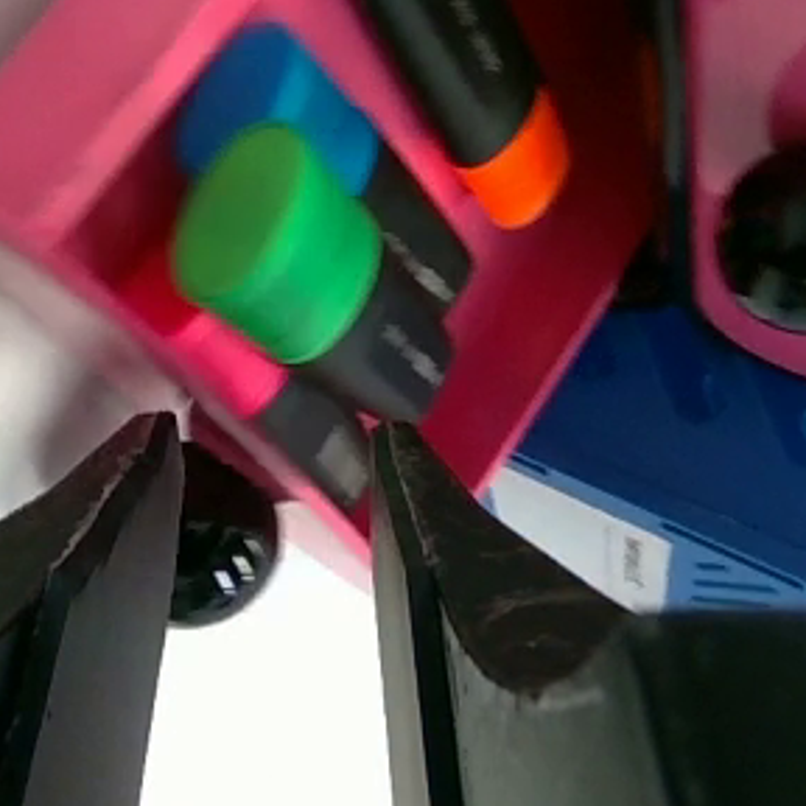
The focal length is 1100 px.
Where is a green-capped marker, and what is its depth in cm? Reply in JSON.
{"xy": [278, 239], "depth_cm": 14.3}
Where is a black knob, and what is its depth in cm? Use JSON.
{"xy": [228, 555], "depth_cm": 18.0}
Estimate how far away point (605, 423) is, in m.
0.275
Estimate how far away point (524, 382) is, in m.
0.261
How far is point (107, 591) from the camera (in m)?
0.098
